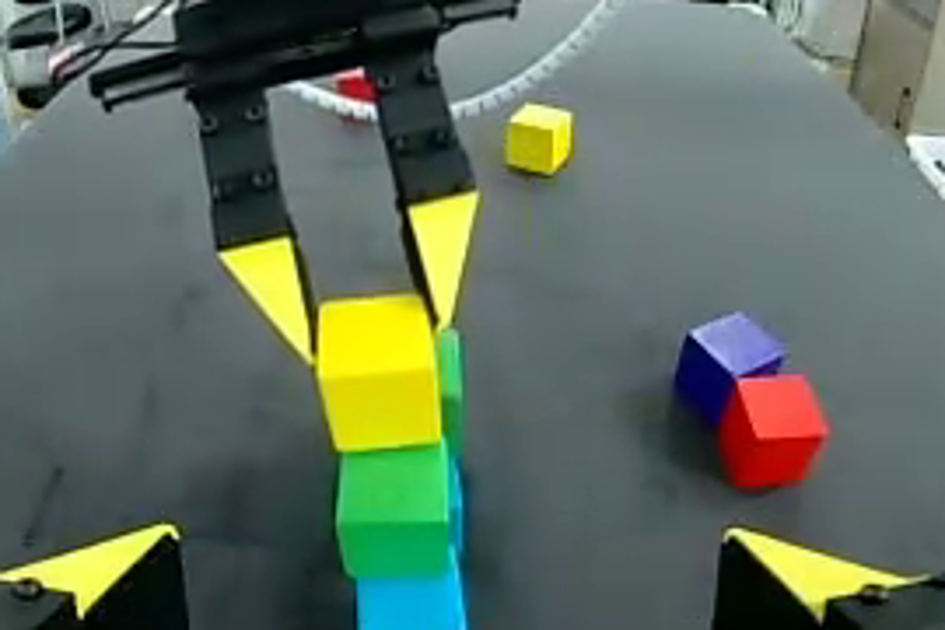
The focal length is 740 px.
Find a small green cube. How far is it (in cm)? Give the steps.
Location: (393, 491)
Endpoints: (337, 511), (449, 511)
Size in pixels = 449 - 337 = 112 px
Actual size ≈ 2.9 cm
Depth = focal length · actual size / size in pixels = 740 · 2.9 / 112 = 19.2 cm
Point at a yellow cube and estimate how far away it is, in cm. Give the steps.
Location: (379, 341)
Endpoints: (372, 297), (385, 447)
Size in pixels = √((385 - 372)² + (447 - 297)²) = 151 px
Actual size ≈ 4.1 cm
Depth = focal length · actual size / size in pixels = 740 · 4.1 / 151 = 20.1 cm
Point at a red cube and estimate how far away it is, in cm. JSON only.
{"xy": [775, 421], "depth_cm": 24.3}
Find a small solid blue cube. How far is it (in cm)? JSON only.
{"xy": [729, 351], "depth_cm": 27.3}
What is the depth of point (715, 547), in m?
0.236
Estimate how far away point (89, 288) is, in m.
0.356
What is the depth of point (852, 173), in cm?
44.9
